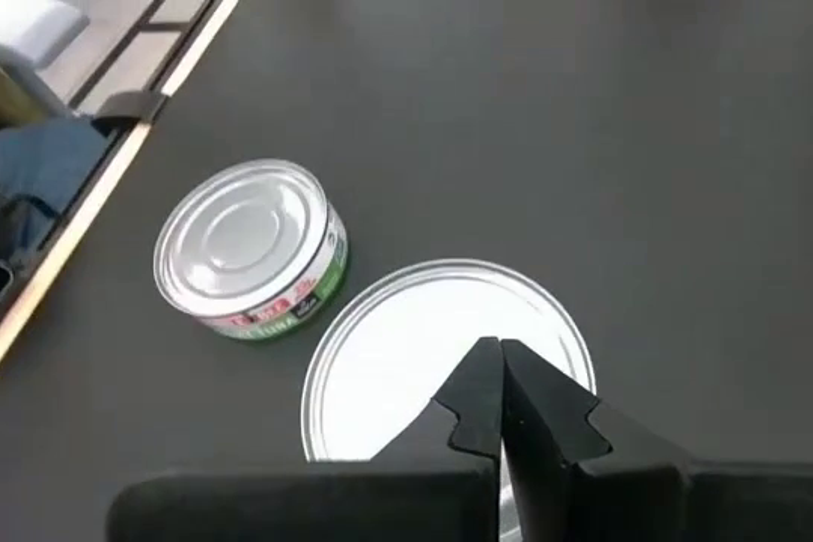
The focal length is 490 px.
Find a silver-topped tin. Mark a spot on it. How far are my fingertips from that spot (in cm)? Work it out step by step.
Where the fingertips would meet: at (504, 357), depth ≈ 10.9 cm
Silver-topped tin: at (252, 241), depth ≈ 22.3 cm
Ahead = object depth - fingertip depth = 22.3 - 10.9 = 11.4 cm
Right of the fingertips ≈ -10.5 cm
Down from the fingertips ≈ -3.4 cm
Distance = sqrt(ahead^2 + right^2 + down^2) = sqrt(11.4^2 + (-10.5)^2 + (-3.4)^2) = 15.9 cm
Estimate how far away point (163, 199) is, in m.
0.295
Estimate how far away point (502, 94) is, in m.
0.286
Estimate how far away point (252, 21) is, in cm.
37.4
